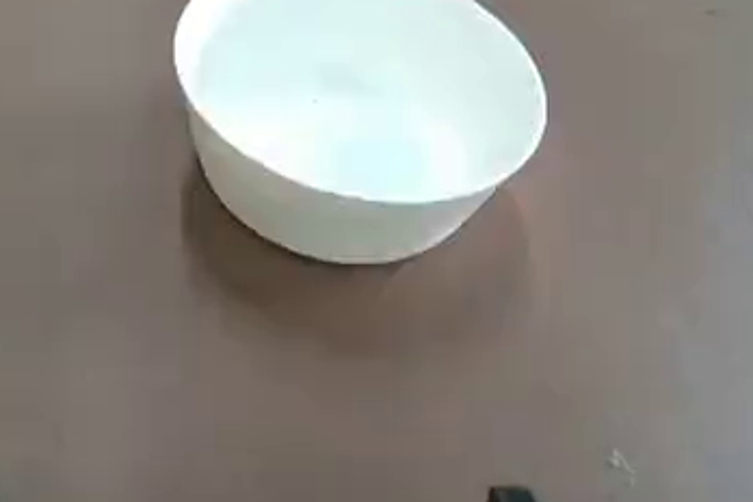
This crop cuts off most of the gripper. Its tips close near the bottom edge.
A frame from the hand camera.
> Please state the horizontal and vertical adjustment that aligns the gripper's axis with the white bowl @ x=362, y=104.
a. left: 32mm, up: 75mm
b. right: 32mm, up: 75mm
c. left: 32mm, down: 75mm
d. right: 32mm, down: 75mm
b. right: 32mm, up: 75mm
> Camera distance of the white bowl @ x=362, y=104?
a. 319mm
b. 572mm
a. 319mm
